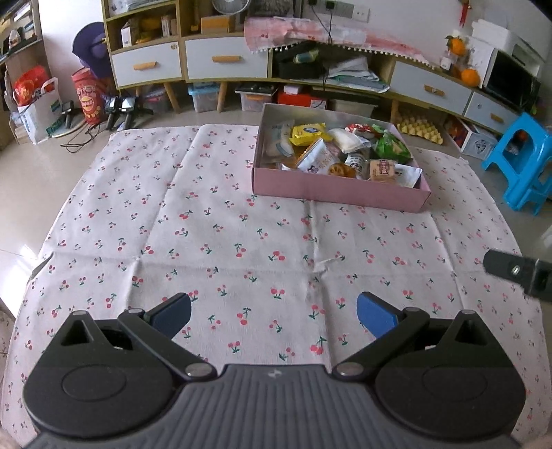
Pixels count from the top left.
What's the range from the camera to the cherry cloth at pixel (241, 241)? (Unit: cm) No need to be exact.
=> 25 cm
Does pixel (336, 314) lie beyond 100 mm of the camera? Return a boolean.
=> true
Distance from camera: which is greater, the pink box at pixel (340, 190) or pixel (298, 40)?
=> pixel (298, 40)
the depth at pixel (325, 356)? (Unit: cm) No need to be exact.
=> 19 cm
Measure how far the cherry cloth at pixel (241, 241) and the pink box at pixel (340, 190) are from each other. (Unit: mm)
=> 124 mm
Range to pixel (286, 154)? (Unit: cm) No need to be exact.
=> 31 cm
